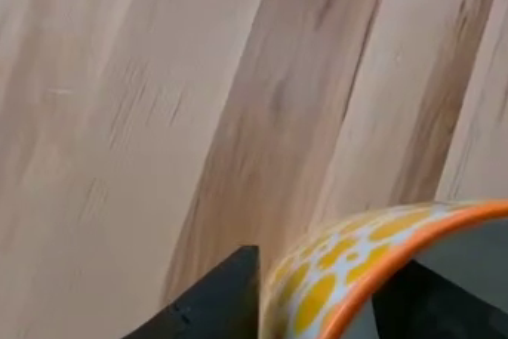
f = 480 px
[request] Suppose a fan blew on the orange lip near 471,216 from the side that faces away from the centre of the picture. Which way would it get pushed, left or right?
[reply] left
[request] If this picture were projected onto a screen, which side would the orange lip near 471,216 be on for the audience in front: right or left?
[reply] right
